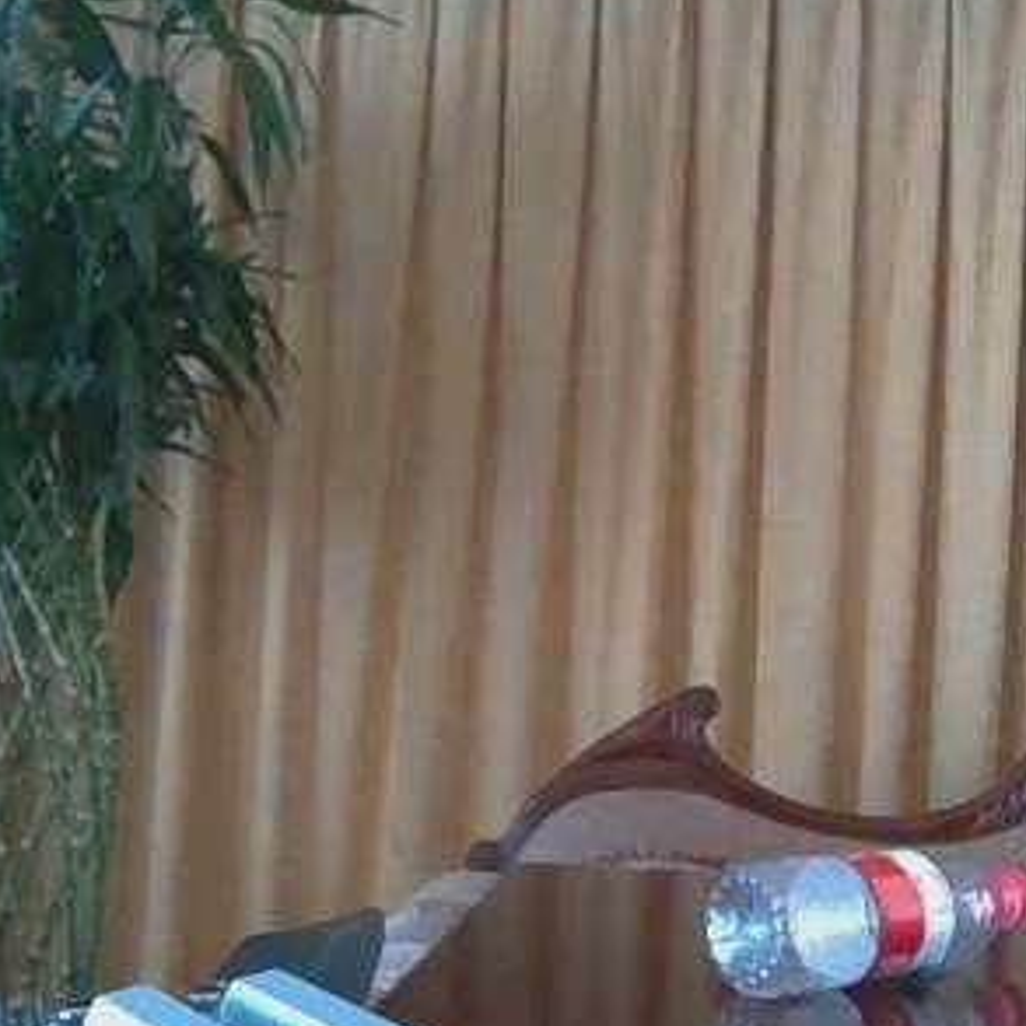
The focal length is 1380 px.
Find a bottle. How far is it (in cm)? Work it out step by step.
Location: (870, 915)
Endpoints: (865, 854), (880, 983)
Span in pixels = sqrt((880 - 865)^2 + (983 - 854)^2) = 130 px
Physical span: about 6.2 cm
Depth = focal length * physical span / span in pixels = 1380 * 6.2 / 130 = 65.8 cm
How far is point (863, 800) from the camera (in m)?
2.599
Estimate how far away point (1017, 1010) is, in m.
0.633
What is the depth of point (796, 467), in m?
2.621
